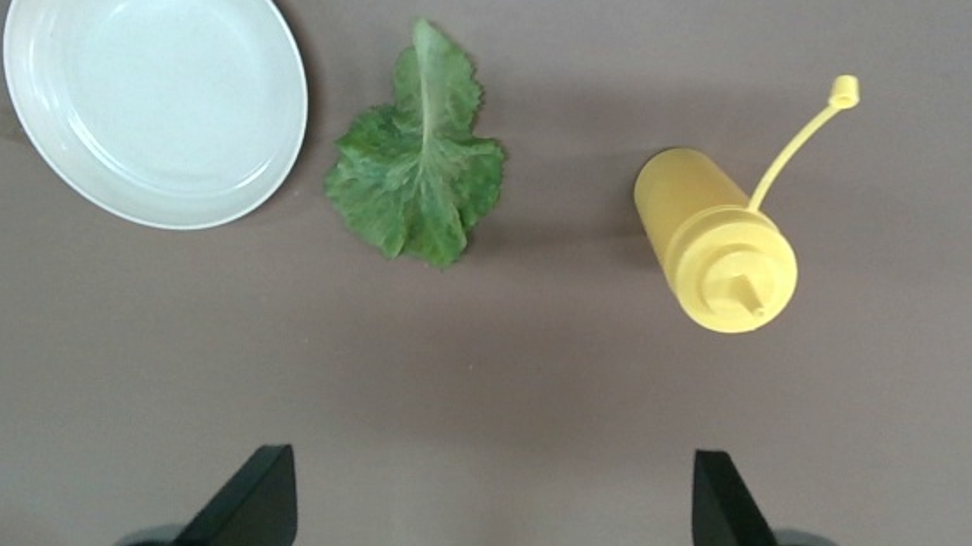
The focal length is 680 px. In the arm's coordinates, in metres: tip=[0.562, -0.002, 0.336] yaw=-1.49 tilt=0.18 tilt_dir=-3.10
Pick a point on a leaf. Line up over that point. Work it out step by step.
Leaf: at (415, 181)
Where the gripper would land: (529, 166)
Gap right in the picture ≈ -0.080 m
Gap up in the picture ≈ -0.006 m
Picture right, in the arm's axes = (cos(yaw), sin(yaw)) = (cos(-1.49), sin(-1.49)) = (0.081, -0.997)
Picture up, in the arm's axes = (-sin(yaw), cos(yaw)) = (0.997, 0.081)
Move = gap right × picture right + gap up × picture up = -0.080 × (0.081, -0.997) + (-0.006) × (0.997, 0.081) = (-0.012, 0.079) m
Target = tip + move = (0.562, -0.002) + (-0.012, 0.079) = (0.550, 0.077) m
Length of the move = √((-0.012)² + 0.079²) = 0.080 m
Already lined up (within 0.02 m)? 0.080 ≥ 0.02, so no
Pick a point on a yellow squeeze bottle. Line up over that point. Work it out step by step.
Yellow squeeze bottle: at (729, 268)
Where the gripper would land: (529, 166)
Gap right in the picture ≈ 0.101 m
Gap up in the picture ≈ -0.014 m
Picture right, in the arm's axes = (cos(yaw), sin(yaw)) = (cos(-1.49), sin(-1.49)) = (0.081, -0.997)
Picture up, in the arm's axes = (-sin(yaw), cos(yaw)) = (0.997, 0.081)
Move = gap right × picture right + gap up × picture up = 0.101 × (0.081, -0.997) + (-0.014) × (0.997, 0.081) = (-0.006, -0.102) m
Target = tip + move = (0.562, -0.002) + (-0.006, -0.102) = (0.556, -0.104) m
Length of the move = √((-0.006)² + (-0.102)²) = 0.102 m
Already lined up (within 0.02 m)? 0.102 ≥ 0.02, so no
